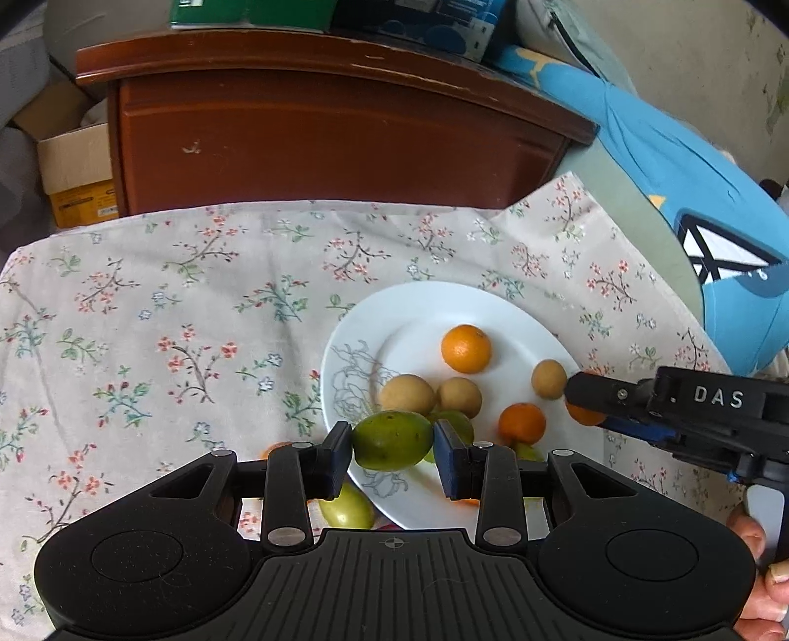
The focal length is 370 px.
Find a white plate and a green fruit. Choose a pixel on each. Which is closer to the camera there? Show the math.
White plate: at (393, 335), depth ≈ 25.1 cm
Green fruit: at (390, 442), depth ≈ 14.3 cm
Depths: 14.3 < 25.1
Closer to the camera: green fruit
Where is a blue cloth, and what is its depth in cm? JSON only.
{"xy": [650, 143], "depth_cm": 26.7}
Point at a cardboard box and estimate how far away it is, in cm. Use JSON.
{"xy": [458, 27], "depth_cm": 36.0}
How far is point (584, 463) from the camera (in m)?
0.086
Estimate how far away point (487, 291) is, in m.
0.321
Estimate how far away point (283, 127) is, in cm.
24.6
